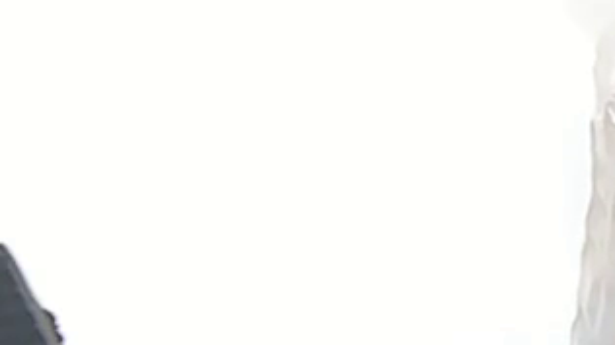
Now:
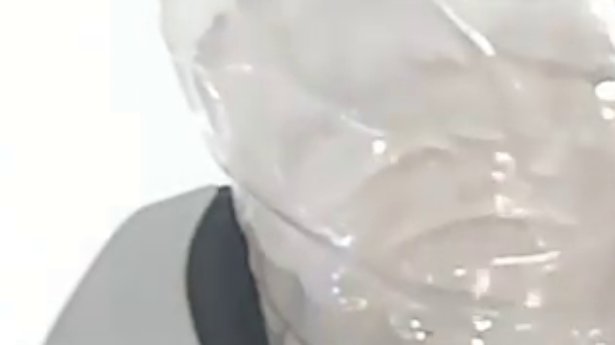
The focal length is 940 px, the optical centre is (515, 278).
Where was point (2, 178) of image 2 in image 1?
[103, 131]
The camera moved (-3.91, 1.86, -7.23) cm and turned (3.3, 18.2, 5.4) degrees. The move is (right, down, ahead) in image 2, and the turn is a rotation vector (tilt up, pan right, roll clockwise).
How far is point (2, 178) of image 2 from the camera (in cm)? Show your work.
Match in image 1: (103, 131)
Lens distortion: too large to triangulate
Depth by eye ≈ 29.4 cm
